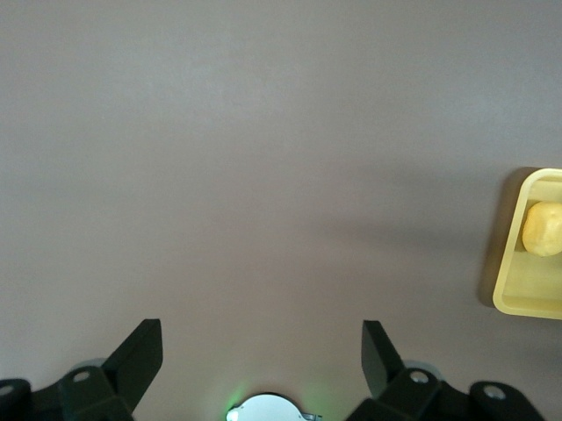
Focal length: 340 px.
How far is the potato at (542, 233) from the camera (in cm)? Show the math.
Real size ≈ 8.9 cm
Endpoints: (542, 202), (542, 256)
Size in pixels = 256 - 202 = 54 px
Distance from the camera = focal length × real size / size in pixels = 340 × 8.9 / 54 = 56.0 cm
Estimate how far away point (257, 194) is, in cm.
61.0
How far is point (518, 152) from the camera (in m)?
0.550
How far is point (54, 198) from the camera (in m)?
0.651
